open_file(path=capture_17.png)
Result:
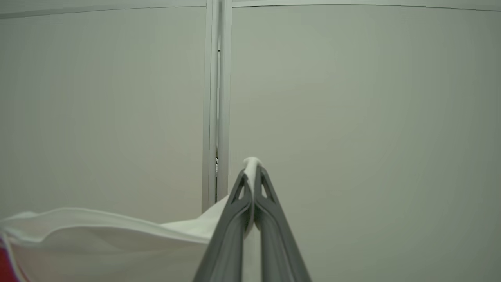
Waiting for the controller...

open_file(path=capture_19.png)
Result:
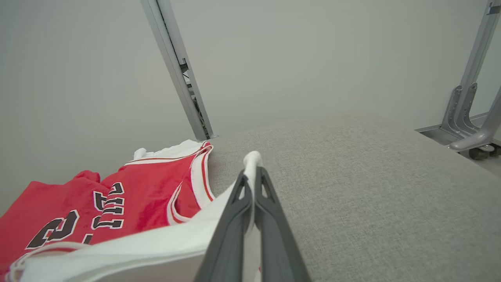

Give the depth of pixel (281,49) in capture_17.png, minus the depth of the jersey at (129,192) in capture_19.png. 10.2 in
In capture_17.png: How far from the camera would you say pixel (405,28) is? 19.2 in
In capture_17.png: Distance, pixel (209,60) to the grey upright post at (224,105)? 5.2 in
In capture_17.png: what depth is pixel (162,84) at 21.5 in
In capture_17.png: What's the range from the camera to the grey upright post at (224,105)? 20.8 in
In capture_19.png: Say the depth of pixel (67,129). 24.3 in
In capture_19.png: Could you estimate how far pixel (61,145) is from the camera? 25.2 in
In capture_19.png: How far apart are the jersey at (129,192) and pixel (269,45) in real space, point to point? 21.5 in
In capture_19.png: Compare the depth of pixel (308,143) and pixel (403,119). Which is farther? pixel (403,119)
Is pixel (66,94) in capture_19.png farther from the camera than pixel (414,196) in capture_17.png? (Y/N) Y
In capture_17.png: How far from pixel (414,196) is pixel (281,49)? 20.3 in
